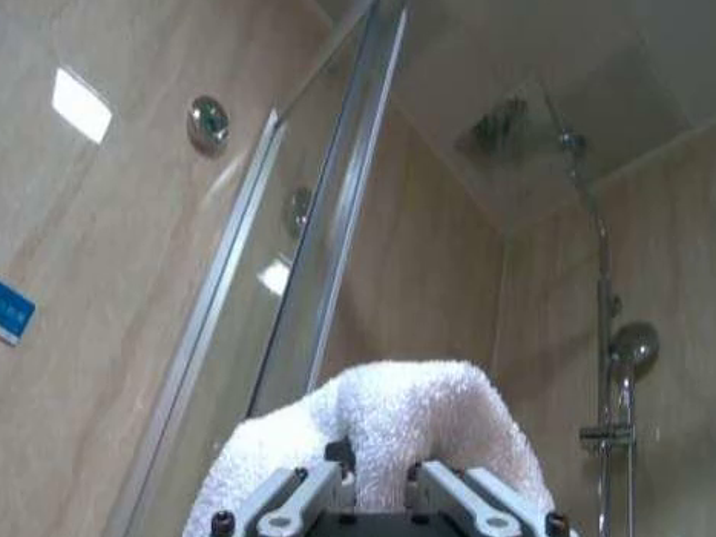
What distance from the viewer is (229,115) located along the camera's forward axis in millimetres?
1191

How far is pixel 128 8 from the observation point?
43.39 inches

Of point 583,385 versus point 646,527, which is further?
point 583,385

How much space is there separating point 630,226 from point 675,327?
0.870 ft

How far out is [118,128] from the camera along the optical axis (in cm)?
102.0

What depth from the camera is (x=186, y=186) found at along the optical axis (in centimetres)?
107.9

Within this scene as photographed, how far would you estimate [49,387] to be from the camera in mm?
830

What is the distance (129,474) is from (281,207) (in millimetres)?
537

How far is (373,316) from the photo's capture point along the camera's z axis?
1277mm

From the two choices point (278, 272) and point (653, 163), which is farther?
point (653, 163)

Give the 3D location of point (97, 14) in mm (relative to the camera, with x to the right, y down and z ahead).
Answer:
(-551, -403, 1053)

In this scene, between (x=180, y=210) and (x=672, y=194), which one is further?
(x=672, y=194)

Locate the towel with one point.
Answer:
(388, 416)

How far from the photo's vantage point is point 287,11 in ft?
4.594

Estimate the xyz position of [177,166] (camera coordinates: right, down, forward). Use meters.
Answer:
(-0.392, -0.166, 1.079)

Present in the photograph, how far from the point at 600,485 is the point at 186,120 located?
109.6 cm

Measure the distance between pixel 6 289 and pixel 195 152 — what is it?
42.9 cm

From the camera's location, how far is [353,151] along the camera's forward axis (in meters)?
0.770
